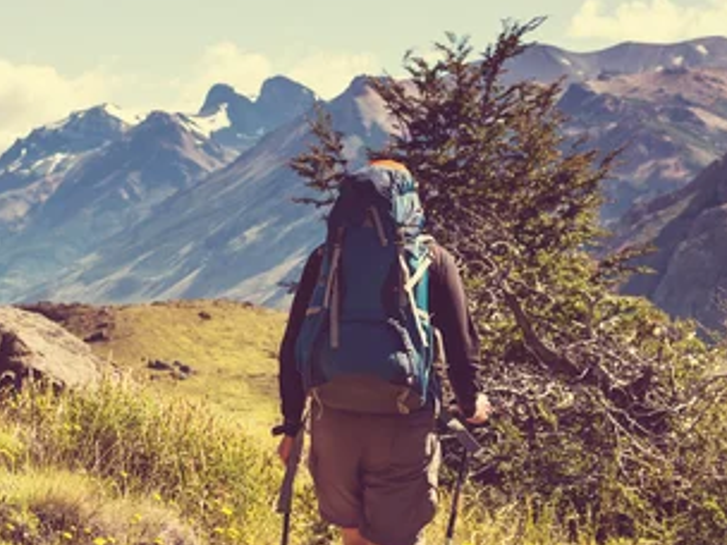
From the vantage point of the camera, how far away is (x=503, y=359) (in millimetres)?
12477

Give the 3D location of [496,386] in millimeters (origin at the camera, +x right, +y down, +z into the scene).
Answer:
(1323, 1139, 10647)

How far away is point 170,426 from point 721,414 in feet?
17.5

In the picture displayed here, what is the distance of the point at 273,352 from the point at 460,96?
33819mm

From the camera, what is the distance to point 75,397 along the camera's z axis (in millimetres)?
9207

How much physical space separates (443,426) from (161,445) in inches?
148

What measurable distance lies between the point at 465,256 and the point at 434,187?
758cm

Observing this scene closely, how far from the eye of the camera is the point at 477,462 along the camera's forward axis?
11090 mm

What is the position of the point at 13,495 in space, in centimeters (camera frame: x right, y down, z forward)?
(-226, 144, 666)

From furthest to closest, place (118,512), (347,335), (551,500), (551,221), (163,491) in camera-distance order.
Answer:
(551,221)
(551,500)
(163,491)
(118,512)
(347,335)

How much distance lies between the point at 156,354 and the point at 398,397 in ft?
160

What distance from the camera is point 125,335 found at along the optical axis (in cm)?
5214

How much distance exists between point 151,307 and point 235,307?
6.95 metres

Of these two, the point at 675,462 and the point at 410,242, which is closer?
the point at 410,242

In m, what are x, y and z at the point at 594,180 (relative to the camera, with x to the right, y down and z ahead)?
(5.07, -2.01, 23.95)

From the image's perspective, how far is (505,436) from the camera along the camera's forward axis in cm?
1082

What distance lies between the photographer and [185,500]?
7.87 meters

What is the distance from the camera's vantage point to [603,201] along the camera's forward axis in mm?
23669

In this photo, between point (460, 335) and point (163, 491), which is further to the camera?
point (163, 491)

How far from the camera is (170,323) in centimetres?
5670

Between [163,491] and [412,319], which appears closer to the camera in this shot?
[412,319]

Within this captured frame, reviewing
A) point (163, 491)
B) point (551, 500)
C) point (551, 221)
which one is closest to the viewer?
point (163, 491)

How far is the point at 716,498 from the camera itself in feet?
29.0
